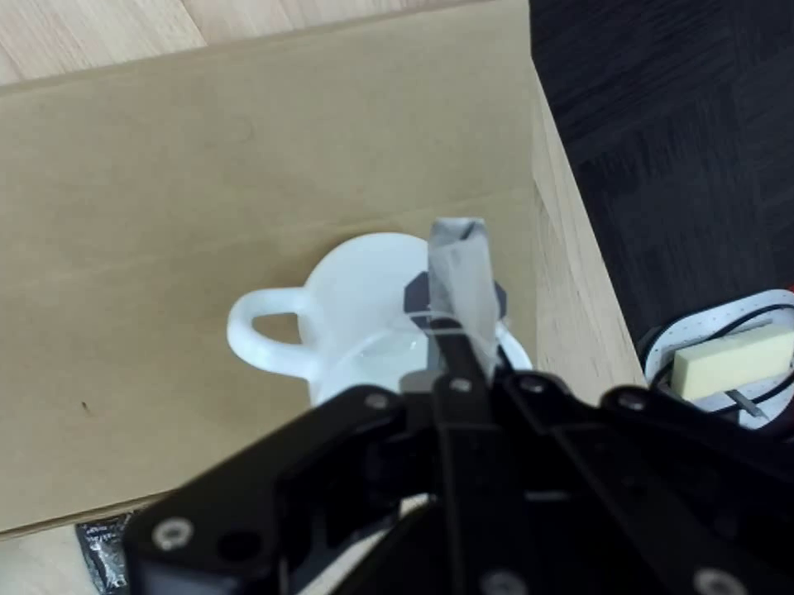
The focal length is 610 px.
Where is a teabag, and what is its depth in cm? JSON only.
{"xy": [461, 268], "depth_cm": 16.0}
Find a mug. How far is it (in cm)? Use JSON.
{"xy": [365, 268], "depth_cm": 23.6}
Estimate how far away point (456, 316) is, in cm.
15.9
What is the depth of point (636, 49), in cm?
122.1
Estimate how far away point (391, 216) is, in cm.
27.3
